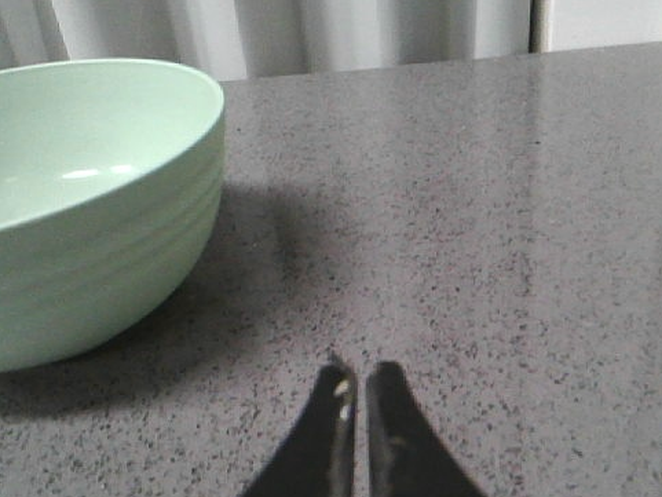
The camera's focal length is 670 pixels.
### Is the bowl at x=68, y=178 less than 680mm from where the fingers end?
yes

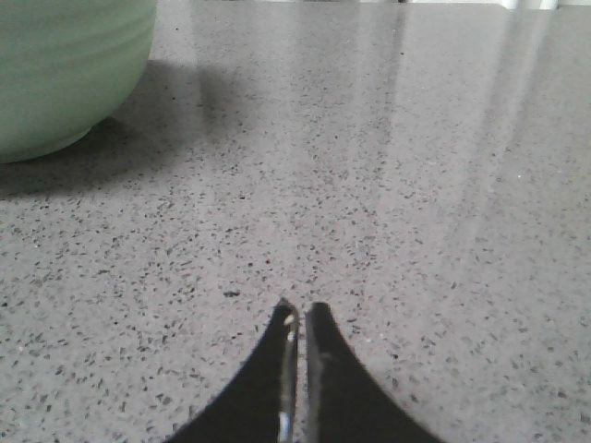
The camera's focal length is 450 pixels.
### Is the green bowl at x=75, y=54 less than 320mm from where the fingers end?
yes

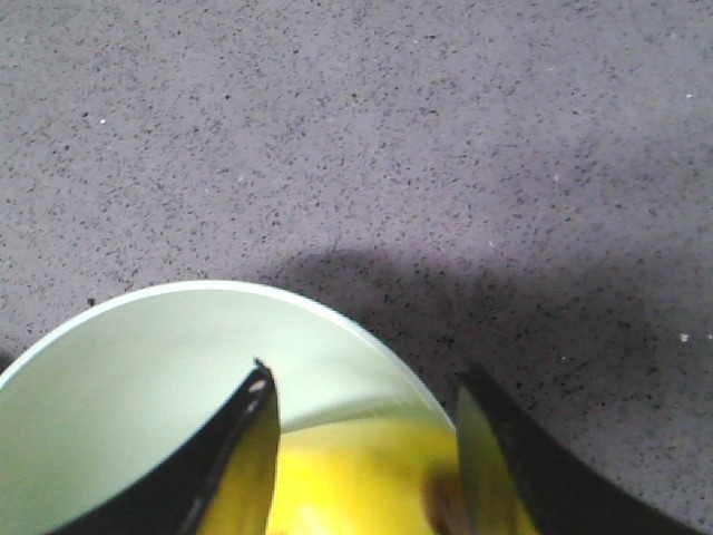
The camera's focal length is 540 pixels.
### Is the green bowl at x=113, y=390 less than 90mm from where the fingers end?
no

